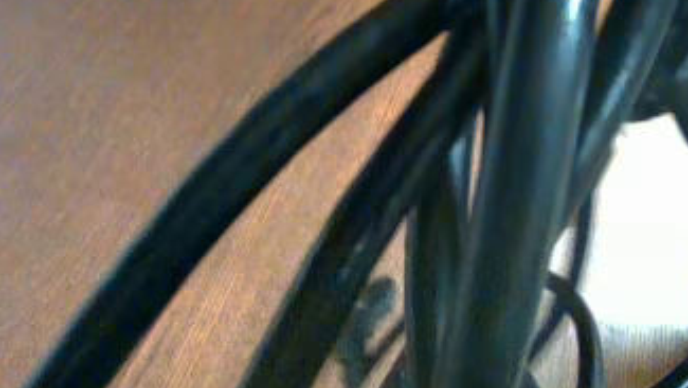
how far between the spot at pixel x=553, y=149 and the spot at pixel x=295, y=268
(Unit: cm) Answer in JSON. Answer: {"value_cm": 38.5}
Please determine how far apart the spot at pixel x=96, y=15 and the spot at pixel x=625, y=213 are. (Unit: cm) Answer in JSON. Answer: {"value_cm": 42.7}
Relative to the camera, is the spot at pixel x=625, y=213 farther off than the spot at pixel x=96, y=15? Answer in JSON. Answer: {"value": false}
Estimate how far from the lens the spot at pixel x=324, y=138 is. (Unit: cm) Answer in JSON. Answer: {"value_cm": 49.2}
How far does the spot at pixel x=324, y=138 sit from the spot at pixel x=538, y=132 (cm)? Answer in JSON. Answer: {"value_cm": 43.2}
